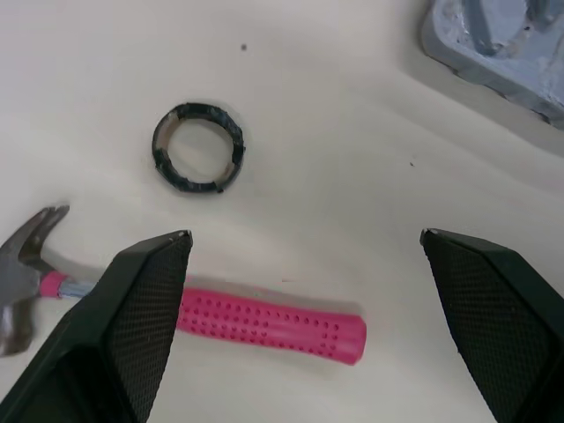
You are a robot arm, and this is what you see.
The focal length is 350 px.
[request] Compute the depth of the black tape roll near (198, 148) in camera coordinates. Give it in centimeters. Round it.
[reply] 17 centimeters
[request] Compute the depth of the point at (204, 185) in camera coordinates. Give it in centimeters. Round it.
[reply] 17 centimeters
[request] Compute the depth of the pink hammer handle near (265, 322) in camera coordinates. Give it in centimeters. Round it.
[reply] 16 centimeters
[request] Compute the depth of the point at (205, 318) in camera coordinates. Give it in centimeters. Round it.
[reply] 16 centimeters
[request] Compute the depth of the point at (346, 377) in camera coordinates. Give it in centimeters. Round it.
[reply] 17 centimeters
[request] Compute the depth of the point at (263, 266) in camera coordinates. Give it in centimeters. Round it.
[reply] 17 centimeters
